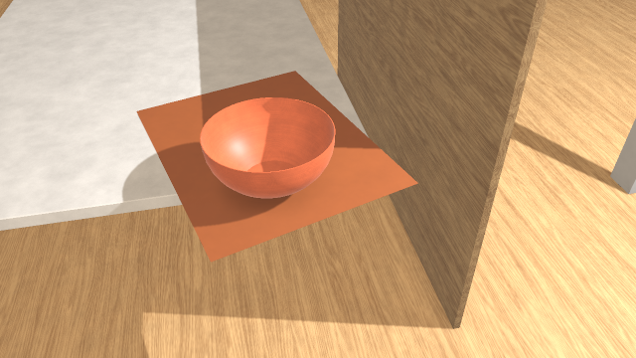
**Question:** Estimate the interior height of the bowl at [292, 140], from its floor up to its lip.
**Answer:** around 11.1 cm

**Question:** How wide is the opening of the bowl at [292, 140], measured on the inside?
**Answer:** around 24.6 cm

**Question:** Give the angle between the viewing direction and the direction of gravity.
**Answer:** around 51°

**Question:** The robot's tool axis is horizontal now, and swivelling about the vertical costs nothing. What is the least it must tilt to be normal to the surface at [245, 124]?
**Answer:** around 23°

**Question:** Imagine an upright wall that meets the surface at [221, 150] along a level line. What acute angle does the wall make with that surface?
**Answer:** around 34°

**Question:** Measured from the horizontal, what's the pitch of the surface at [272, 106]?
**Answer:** around 84°

